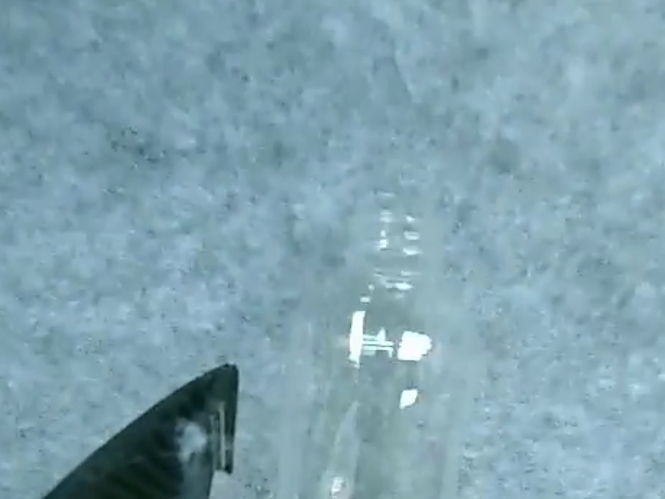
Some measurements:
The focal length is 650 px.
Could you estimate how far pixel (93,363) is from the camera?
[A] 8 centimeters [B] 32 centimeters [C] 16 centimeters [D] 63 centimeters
C
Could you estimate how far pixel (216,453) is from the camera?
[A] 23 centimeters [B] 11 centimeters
B
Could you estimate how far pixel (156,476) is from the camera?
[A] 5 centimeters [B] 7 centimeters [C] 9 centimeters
C
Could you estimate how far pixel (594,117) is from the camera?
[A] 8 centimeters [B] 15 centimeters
B
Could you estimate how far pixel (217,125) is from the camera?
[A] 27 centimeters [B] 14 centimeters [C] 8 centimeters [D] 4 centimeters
B
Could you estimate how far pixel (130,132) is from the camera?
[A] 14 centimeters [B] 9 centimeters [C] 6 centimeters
A
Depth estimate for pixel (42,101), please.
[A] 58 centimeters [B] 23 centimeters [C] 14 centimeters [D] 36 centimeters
C
